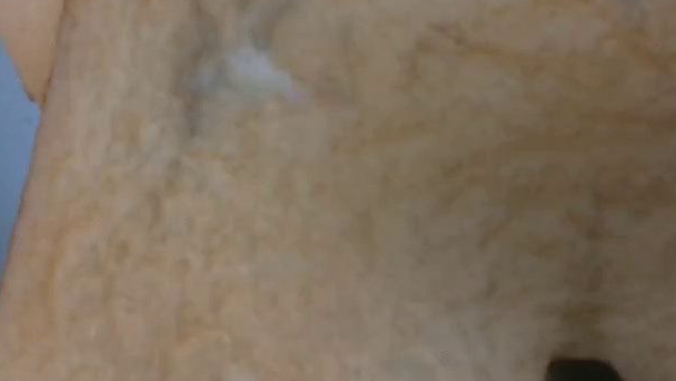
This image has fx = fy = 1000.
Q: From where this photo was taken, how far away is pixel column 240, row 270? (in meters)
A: 0.126 m
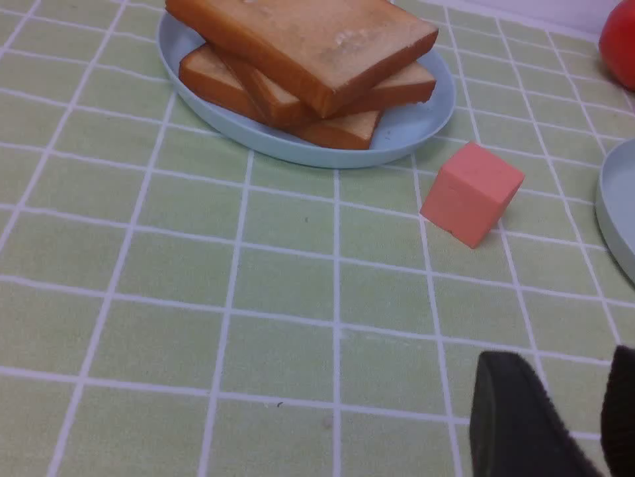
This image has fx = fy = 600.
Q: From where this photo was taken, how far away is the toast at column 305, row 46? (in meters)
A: 0.326 m
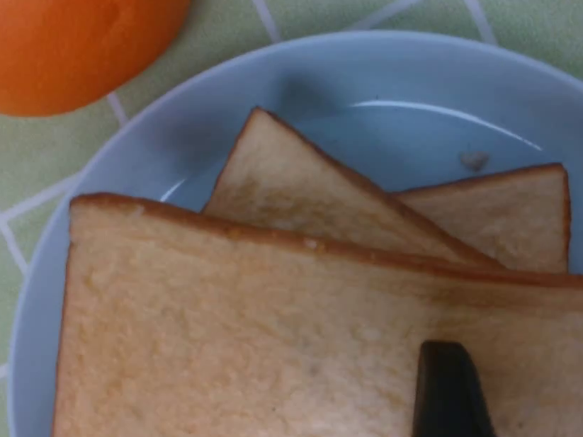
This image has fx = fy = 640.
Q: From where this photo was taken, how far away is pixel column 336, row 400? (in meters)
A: 0.118 m
